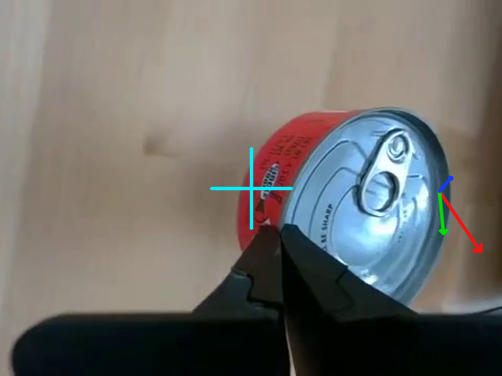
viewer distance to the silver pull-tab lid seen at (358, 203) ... 4.8 inches.
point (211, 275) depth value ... 7.0 inches.
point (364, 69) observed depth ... 8.1 inches.
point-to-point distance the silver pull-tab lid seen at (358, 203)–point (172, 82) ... 4.0 inches.
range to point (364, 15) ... 8.0 inches.
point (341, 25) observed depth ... 7.8 inches.
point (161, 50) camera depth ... 6.2 inches.
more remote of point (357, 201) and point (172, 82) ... Point (172, 82).
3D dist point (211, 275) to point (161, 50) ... 4.5 inches.
